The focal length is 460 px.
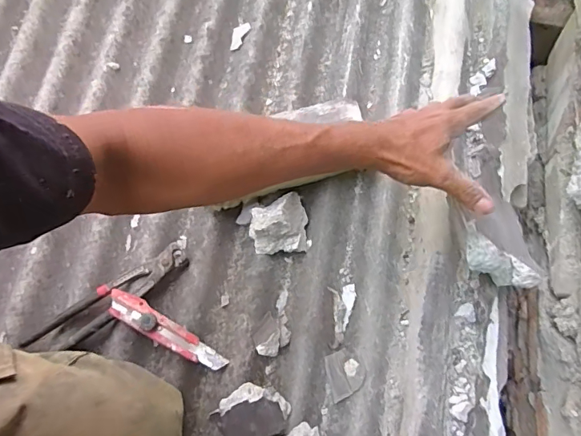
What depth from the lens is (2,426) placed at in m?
0.376

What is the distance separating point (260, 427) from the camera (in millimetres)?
507

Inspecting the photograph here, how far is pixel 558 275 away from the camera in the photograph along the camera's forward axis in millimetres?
606

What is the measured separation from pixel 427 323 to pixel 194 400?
0.297 meters

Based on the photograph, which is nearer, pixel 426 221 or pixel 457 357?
pixel 457 357

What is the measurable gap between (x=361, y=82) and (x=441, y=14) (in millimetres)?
176

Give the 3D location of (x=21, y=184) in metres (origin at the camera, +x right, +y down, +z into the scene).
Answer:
(-0.139, -0.017, 0.243)

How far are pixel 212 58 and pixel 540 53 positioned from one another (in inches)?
23.47

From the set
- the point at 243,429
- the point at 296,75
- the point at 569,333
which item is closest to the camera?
the point at 243,429

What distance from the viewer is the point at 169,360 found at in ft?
1.867

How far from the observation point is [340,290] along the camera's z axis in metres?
0.583

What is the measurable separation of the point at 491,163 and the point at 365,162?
0.282m

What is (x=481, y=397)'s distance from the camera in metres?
0.508

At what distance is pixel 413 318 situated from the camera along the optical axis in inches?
21.87

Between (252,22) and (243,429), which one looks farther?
(252,22)

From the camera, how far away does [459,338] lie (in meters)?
0.538

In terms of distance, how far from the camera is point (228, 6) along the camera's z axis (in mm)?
736

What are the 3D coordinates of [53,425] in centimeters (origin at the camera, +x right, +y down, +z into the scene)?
(-20.3, 17.8, 40.1)

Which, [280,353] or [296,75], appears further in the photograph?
[296,75]

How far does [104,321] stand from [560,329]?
58.5cm

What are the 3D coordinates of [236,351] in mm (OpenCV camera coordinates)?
(-65, 163, 561)

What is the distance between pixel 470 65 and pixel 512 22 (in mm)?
93

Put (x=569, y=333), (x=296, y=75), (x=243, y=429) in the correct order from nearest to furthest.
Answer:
1. (x=243, y=429)
2. (x=569, y=333)
3. (x=296, y=75)
